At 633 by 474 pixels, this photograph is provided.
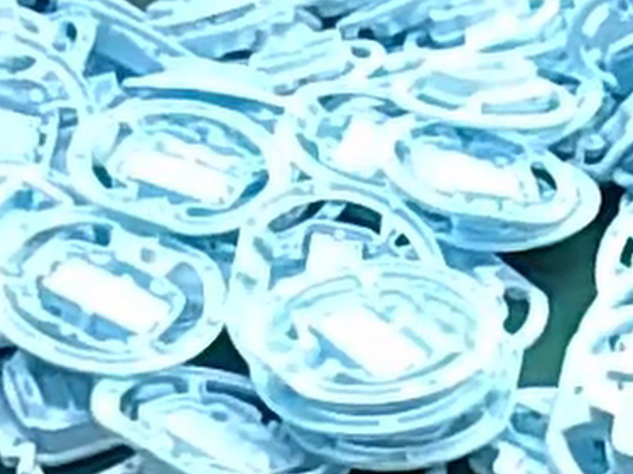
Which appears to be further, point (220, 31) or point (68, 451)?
point (220, 31)

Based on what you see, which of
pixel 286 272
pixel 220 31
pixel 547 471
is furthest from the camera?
pixel 220 31

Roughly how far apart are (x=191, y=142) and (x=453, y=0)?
25.3cm

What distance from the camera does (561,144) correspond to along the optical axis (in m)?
0.746

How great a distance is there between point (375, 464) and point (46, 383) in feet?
0.510

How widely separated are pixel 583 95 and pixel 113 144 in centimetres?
27.2

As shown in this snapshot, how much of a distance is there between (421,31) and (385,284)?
0.340 meters

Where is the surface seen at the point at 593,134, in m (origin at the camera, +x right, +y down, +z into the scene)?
(0.159, -0.059, 0.747)

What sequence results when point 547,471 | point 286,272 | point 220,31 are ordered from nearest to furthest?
point 547,471 → point 286,272 → point 220,31

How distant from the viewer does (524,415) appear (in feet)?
1.857

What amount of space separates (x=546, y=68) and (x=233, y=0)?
255 millimetres

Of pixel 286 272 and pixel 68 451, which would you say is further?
pixel 286 272

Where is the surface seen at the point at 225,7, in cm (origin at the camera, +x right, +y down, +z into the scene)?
(-6.4, -16.4, 94.6)

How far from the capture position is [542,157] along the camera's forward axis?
723 millimetres

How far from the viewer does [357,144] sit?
29.01 inches

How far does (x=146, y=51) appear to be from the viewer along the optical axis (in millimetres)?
827

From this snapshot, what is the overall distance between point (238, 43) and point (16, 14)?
6.14 inches

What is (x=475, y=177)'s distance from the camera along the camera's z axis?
0.698 meters

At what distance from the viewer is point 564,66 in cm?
80.9

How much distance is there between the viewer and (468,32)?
835 mm

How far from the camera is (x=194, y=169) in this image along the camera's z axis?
69.2 cm

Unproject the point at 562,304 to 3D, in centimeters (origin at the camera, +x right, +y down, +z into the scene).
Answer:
(12.5, 3.5, 66.6)
